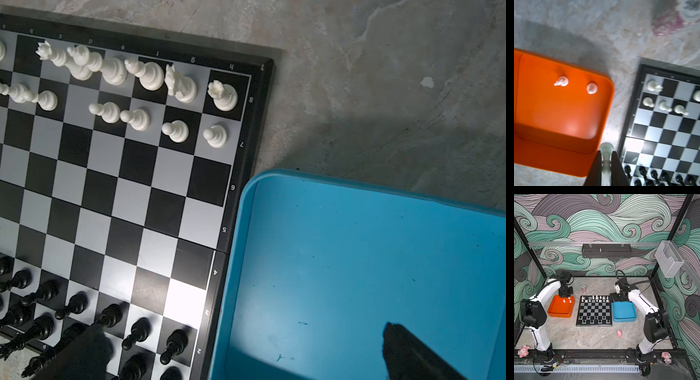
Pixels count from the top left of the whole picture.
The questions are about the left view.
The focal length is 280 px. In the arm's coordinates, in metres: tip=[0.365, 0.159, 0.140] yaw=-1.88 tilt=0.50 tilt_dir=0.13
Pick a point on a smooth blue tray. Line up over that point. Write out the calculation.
Smooth blue tray: pixel (372, 246)
Spot straight below the gripper: (277, 245)
Offset right in the picture ≈ 0.070 m
Offset up in the picture ≈ 0.002 m
Picture right, in the arm's axes = (cos(yaw), sin(yaw)) = (cos(-1.88), sin(-1.88)) = (-0.304, -0.953)
Picture up, in the arm's axes = (-sin(yaw), cos(yaw)) = (0.953, -0.304)
Move = offset right × picture right + offset up × picture up = 0.070 × (-0.304, -0.953) + 0.002 × (0.953, -0.304) = (-0.019, -0.067) m
Goal = tip + move = (0.365, 0.159) + (-0.019, -0.067) = (0.346, 0.092) m
Distance to move = √((-0.019)² + (-0.067)²) = 0.070 m
Lined up before the move (within 0.02 m)? 0.070 ≥ 0.02, so no
